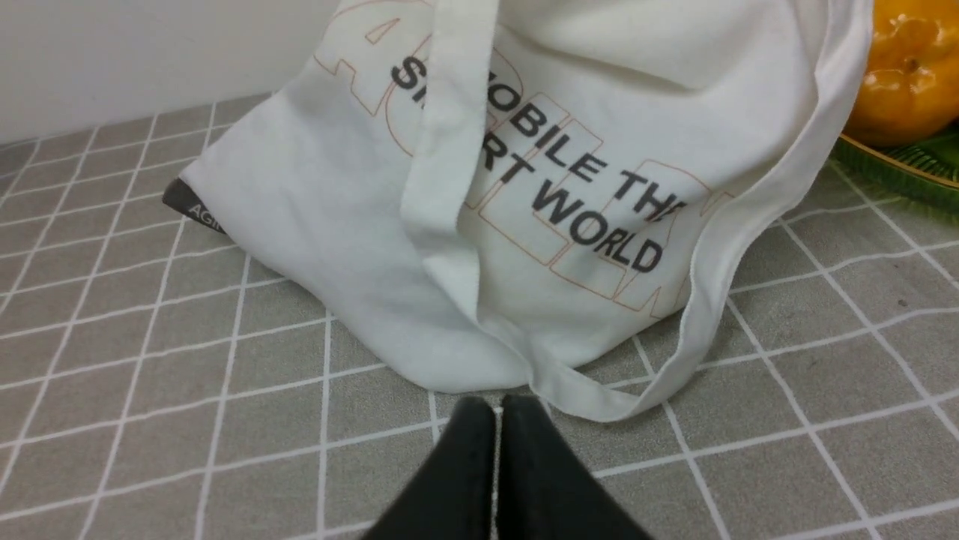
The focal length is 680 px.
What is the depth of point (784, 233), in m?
0.34
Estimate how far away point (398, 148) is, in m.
0.25
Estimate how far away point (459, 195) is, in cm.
23.8
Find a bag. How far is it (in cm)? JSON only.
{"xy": [518, 167], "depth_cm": 25.1}
